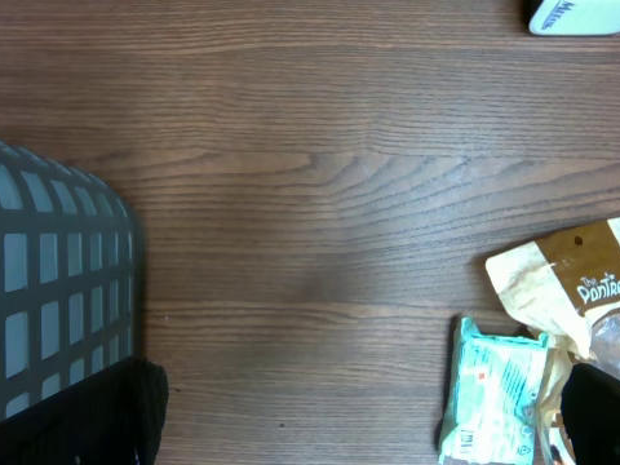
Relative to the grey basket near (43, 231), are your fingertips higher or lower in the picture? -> lower
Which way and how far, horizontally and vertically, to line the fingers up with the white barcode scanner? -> right 175 mm / up 77 mm
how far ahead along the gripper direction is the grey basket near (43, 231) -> 107 mm
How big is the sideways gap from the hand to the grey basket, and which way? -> left 150 mm
